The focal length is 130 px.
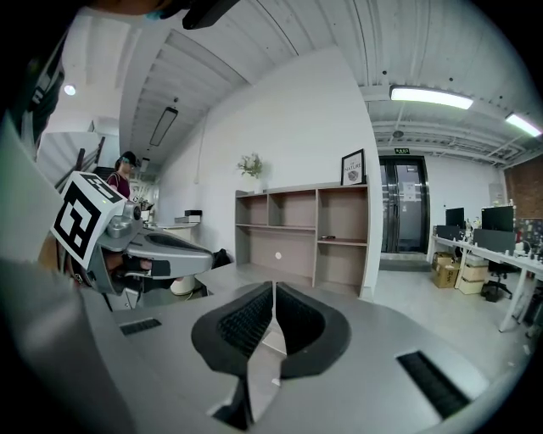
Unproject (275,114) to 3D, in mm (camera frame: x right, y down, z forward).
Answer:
(10, -894, 932)

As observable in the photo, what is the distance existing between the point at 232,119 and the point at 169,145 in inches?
98.83

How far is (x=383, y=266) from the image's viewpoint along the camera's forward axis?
2290 millimetres

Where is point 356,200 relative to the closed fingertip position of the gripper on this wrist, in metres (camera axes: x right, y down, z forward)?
(0.476, -0.151, 0.541)

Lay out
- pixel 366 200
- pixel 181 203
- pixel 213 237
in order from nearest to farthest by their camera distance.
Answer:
1. pixel 366 200
2. pixel 213 237
3. pixel 181 203

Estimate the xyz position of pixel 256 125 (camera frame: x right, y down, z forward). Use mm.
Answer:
(-163, -860, 1038)

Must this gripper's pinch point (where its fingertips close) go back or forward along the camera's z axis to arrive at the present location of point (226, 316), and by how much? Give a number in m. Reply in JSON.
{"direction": "back", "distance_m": 0.056}

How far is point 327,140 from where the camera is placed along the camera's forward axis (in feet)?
2.37

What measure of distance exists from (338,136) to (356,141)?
0.12 m

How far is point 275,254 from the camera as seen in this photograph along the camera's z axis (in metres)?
0.94

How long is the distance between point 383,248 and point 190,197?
415.5cm

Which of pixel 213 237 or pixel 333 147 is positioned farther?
pixel 213 237

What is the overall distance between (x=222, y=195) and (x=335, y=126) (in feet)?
3.83

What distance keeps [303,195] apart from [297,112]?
682 millimetres

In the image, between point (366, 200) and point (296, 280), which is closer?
point (366, 200)

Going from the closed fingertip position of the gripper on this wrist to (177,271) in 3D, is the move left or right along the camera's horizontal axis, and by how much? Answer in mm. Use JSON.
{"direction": "left", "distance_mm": 100}

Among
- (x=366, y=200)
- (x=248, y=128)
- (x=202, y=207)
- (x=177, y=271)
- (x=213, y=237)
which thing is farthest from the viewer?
(x=202, y=207)

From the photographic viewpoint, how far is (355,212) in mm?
651

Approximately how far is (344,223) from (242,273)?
2.460 feet

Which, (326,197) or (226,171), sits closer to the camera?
(326,197)

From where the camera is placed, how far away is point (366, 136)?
594 mm

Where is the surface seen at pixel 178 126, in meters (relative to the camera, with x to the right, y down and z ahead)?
(-1.913, -1.825, 1.876)

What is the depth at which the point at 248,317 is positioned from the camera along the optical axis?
2.58 inches

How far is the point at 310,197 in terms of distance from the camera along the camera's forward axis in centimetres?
79.9

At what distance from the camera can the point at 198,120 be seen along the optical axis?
179.8 cm

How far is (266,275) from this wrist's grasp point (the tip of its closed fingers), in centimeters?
79.6

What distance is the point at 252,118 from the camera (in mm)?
1073
